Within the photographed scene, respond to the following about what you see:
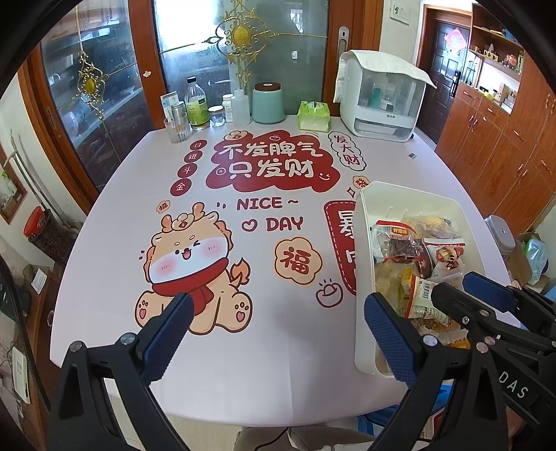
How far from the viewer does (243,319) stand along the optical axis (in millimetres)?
295

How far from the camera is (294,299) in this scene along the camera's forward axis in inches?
12.39

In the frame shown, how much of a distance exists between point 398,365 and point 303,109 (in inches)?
28.17

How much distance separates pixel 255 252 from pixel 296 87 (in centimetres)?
65.8

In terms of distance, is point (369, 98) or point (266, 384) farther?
point (369, 98)

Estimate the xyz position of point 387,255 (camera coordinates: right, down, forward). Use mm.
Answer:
(171, 32, 297)

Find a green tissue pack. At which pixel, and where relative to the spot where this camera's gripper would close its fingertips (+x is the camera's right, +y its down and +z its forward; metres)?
(314, 116), offset (0.119, -0.405, 0.456)

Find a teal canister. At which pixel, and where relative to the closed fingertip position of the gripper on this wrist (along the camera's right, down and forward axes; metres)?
(267, 102), offset (-0.029, -0.461, 0.462)

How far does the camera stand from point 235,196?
0.445 metres

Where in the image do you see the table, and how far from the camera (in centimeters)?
(114, 243), 37.5 centimeters

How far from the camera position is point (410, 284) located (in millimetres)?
269

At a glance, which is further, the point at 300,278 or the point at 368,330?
the point at 300,278

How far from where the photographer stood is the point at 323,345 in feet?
0.889

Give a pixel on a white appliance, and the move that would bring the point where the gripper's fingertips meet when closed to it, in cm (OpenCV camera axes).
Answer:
[382, 101], offset (32.7, -45.0, 37.5)

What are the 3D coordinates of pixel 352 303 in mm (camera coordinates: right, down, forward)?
(118, 107, 307)

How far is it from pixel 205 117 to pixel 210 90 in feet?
0.405

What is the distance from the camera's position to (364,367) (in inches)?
8.42

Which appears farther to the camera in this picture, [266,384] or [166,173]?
[166,173]

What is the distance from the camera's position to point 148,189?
47.4 centimetres

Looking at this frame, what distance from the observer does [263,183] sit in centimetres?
46.9

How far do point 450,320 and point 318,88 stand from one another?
2.682 ft
